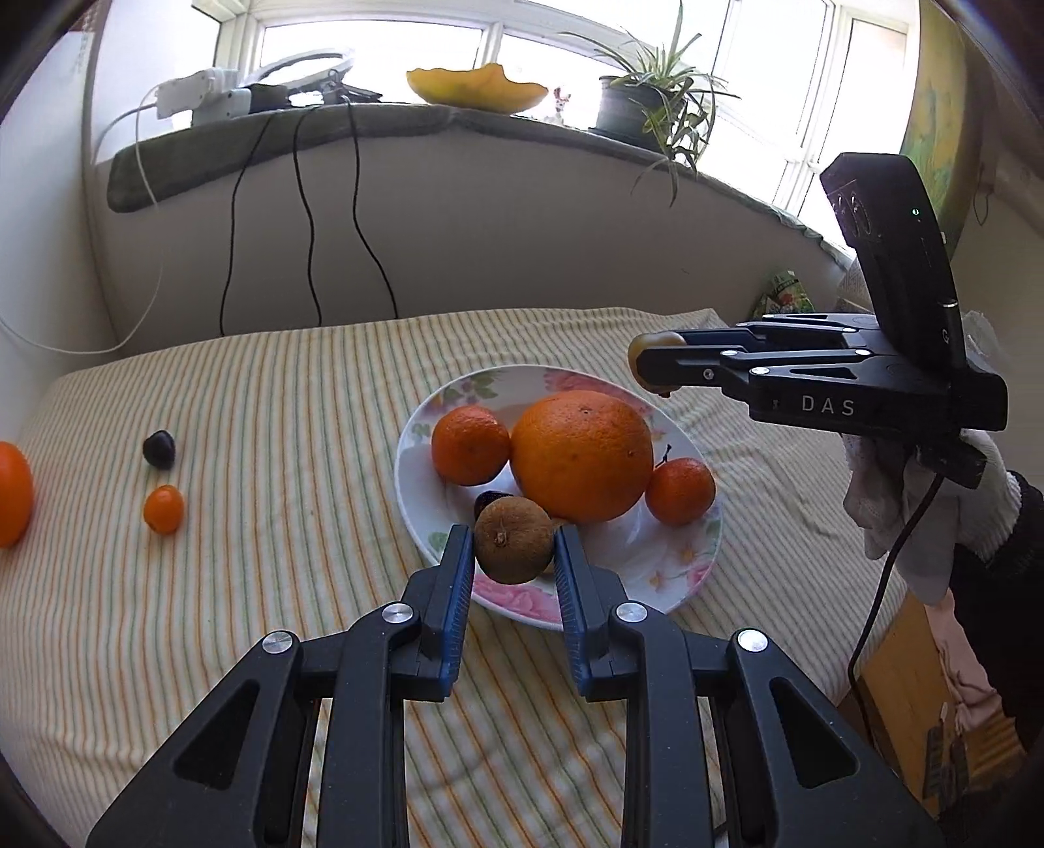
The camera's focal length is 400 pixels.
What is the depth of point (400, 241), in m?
0.427
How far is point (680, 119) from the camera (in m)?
0.339
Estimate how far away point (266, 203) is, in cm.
31.7
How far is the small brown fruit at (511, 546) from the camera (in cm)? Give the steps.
Physical span: about 2.6 cm
Endpoints: (506, 584), (519, 496)
Span in the image = sqrt((519 - 506)^2 + (584 - 496)^2) = 89 px
Distance = focal length * physical span / span in the image = 400 * 2.6 / 89 = 11.7 cm
